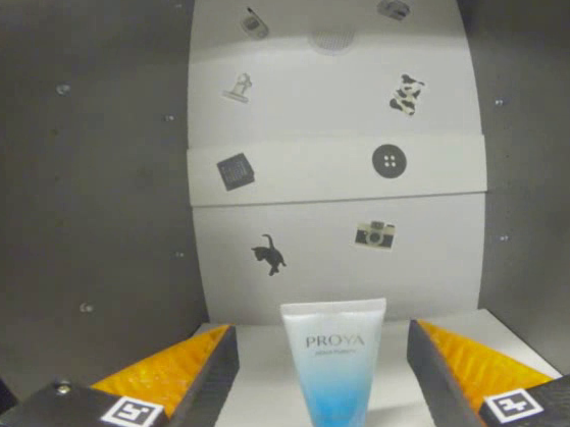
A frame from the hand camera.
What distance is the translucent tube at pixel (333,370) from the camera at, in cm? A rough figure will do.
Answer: 14 centimetres
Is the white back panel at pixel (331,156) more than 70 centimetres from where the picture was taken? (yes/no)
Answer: no
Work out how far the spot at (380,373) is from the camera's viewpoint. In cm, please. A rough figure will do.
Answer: 24 centimetres
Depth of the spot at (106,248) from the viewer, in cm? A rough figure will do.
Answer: 22 centimetres
